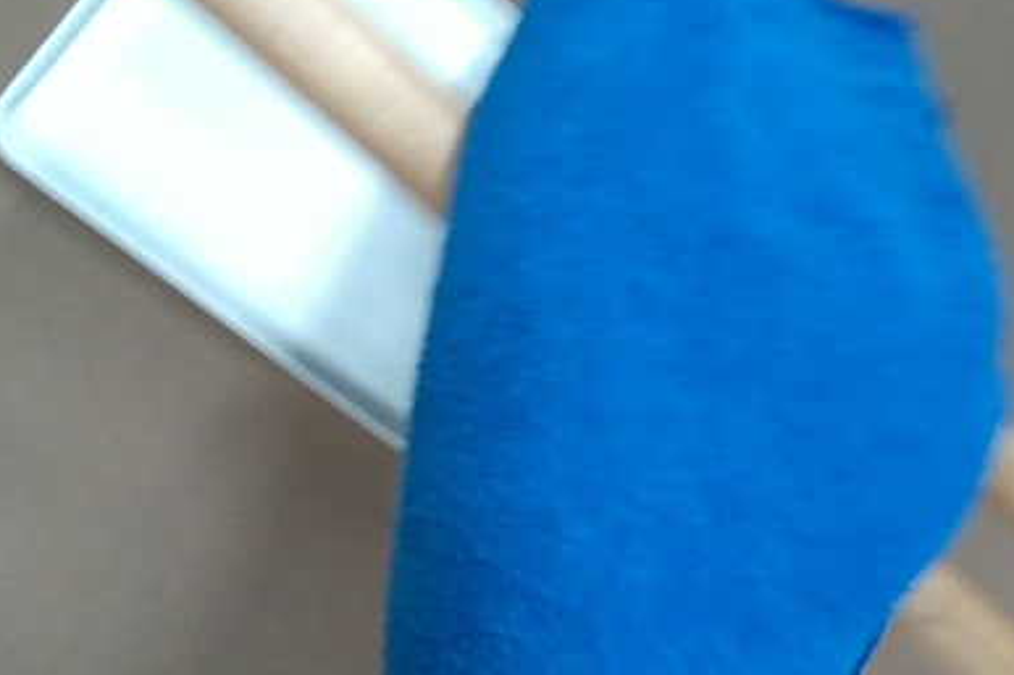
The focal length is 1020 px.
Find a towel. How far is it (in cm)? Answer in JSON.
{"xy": [707, 413], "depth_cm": 13.3}
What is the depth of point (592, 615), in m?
0.123
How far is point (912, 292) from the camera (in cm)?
15.1
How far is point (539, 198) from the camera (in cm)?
12.9
